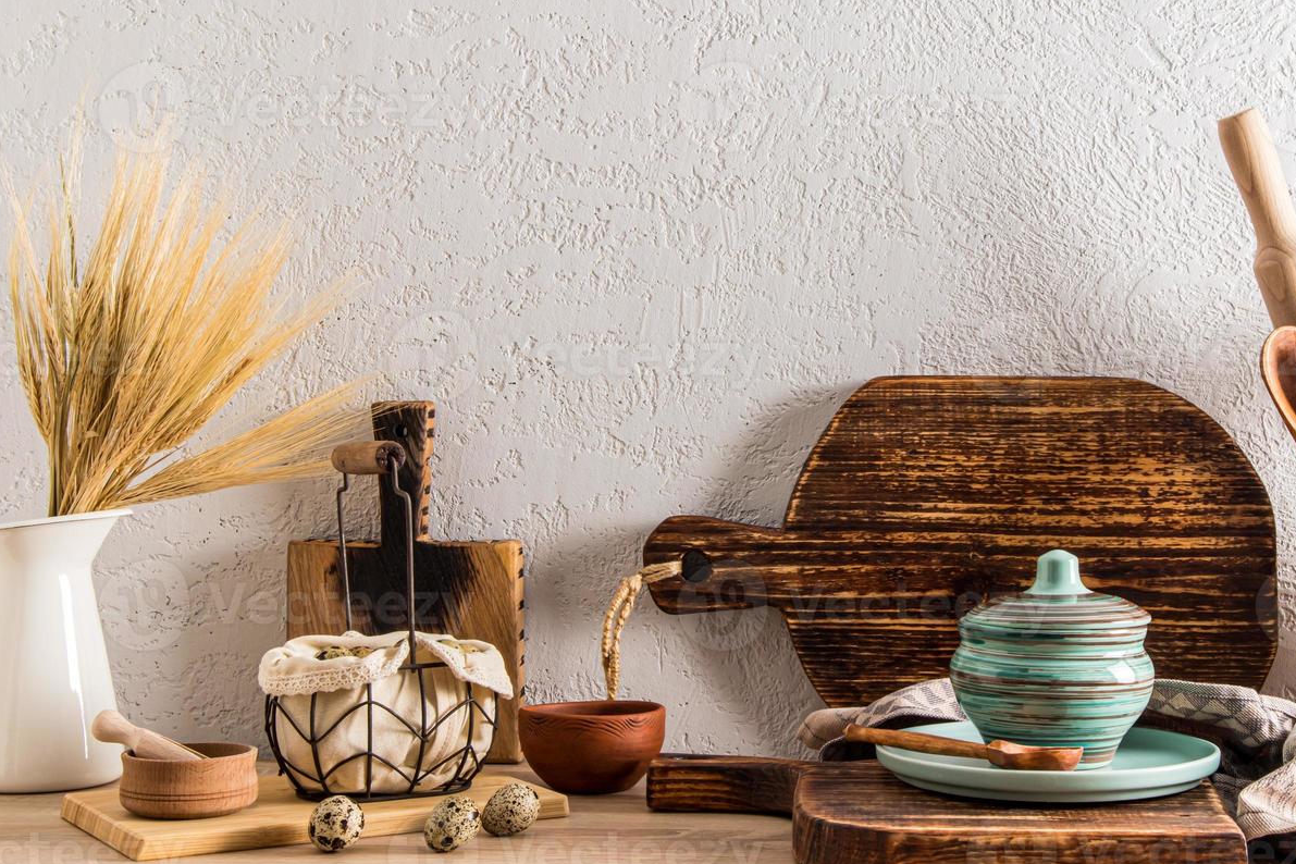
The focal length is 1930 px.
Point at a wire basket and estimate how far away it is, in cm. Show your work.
Location: (371, 710)
Opposite edges: (378, 442), (390, 797)
Apparent span = sqrt((390 - 378)^2 + (797 - 442)^2) = 355 px
True span: about 20.3 cm
Distance = focal length * true span / apparent span = 1930 * 20.3 / 355 = 110.4 cm
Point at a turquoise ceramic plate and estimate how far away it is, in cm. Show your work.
Location: (1090, 785)
Opposite edges: (889, 769), (1219, 766)
Apparent span = sqrt((1219 - 889)^2 + (769 - 766)^2) = 330 px
True span: about 17.5 cm
Distance = focal length * true span / apparent span = 1930 * 17.5 / 330 = 102.3 cm
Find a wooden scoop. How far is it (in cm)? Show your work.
Location: (971, 750)
Opposite edges: (842, 732), (1080, 763)
Apparent span = sqrt((1080 - 842)^2 + (763 - 732)^2) = 240 px
True span: about 12.7 cm
Distance = focal length * true span / apparent span = 1930 * 12.7 / 240 = 102.1 cm
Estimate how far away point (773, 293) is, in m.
1.283
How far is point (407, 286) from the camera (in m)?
1.293
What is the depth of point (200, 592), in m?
1.287
